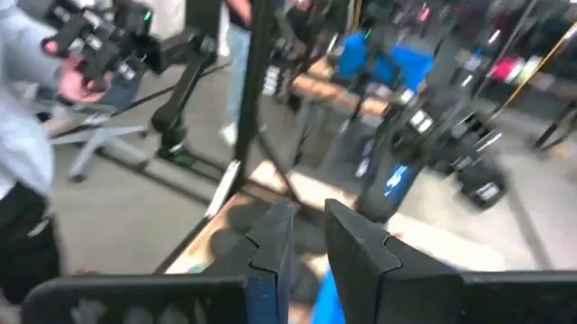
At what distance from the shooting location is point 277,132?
8.390 ft

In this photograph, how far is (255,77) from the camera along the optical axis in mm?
639

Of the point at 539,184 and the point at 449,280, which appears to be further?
the point at 539,184

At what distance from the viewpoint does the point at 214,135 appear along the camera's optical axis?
101.54 inches

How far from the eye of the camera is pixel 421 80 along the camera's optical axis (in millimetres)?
1867

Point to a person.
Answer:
(36, 135)

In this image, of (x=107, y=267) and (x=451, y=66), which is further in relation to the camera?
(x=451, y=66)

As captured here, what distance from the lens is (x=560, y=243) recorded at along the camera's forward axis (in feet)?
7.523

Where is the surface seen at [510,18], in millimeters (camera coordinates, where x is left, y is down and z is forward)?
(-2500, -1594, 3263)

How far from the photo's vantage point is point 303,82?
5.621 feet

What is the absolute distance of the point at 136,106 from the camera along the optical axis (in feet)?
8.798

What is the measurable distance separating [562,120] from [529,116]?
1.087 ft

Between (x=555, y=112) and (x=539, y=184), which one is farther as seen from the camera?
(x=555, y=112)

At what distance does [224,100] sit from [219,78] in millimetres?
594

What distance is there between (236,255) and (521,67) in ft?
14.358

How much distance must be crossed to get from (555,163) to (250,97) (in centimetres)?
433.6

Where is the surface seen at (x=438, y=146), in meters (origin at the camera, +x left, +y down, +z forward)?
(-0.206, -0.020, 0.400)

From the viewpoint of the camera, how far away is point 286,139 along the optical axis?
2492 millimetres
